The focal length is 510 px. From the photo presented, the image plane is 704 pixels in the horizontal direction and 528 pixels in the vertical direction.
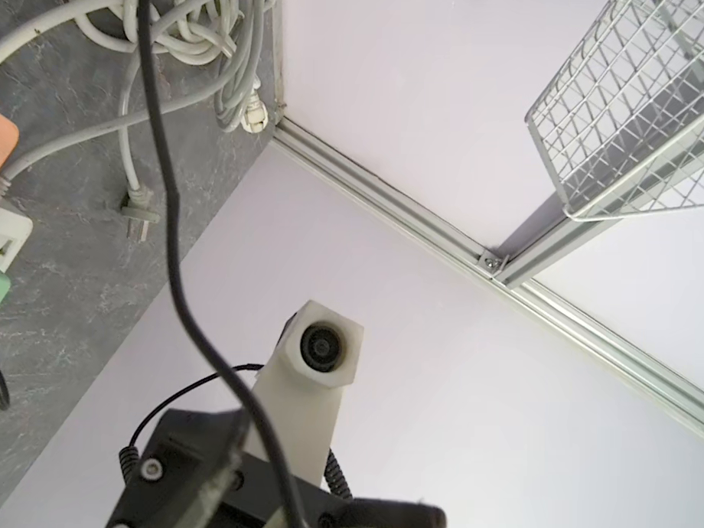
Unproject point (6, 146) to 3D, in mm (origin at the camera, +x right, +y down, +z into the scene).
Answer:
(-183, -58, 257)

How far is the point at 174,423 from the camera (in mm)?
154

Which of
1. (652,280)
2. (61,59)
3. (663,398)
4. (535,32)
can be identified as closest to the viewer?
(61,59)

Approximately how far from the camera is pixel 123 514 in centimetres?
13.5

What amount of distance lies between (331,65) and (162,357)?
0.424 m

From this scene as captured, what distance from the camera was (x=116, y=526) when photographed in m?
0.132

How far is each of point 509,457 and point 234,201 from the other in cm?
51.9

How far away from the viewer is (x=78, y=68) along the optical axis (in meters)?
0.317

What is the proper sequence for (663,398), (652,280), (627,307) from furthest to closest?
1. (663,398)
2. (627,307)
3. (652,280)

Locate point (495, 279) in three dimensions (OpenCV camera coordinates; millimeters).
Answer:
(203, 22, 769)

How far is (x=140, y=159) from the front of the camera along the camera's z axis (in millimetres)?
445

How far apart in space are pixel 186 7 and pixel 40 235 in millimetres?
191

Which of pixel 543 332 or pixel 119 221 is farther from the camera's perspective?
pixel 543 332

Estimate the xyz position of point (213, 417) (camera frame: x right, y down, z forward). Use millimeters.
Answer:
(-43, 44, 154)

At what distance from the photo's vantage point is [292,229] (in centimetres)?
76.1

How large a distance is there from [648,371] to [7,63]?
0.833 m

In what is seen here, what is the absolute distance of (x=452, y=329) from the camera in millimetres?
773

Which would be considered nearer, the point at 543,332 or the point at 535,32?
the point at 535,32

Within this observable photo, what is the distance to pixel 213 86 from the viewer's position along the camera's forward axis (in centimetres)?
37.9

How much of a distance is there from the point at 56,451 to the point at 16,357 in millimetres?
281

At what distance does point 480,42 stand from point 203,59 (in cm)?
25.6

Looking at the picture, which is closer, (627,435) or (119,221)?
(119,221)

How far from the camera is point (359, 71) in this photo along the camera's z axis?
0.610 meters
